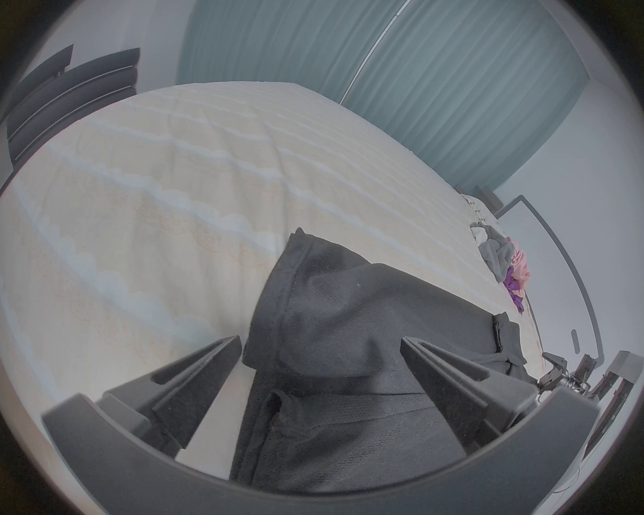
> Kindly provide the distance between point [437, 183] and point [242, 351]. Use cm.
101
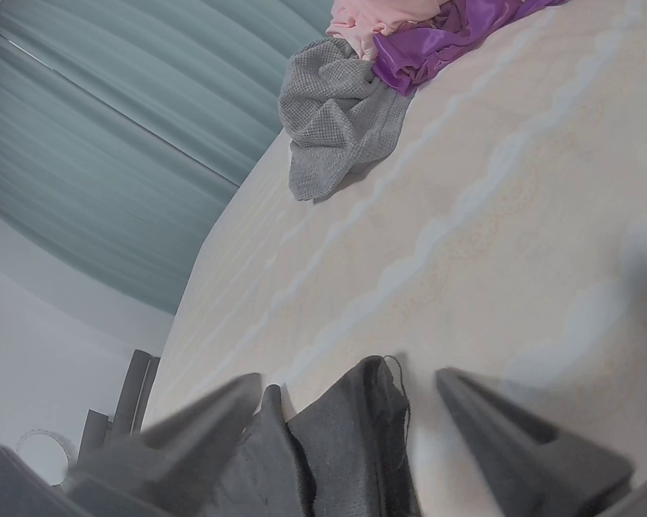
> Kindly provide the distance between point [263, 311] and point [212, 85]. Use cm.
142
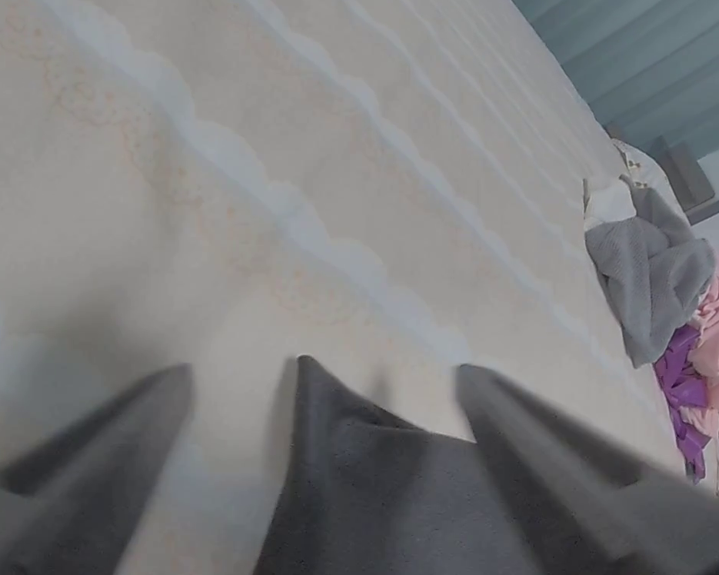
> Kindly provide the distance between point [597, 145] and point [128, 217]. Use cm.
91
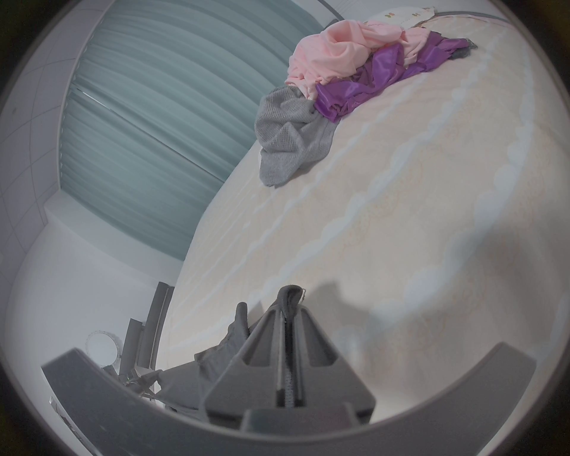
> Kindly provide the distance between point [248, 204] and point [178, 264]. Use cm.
252
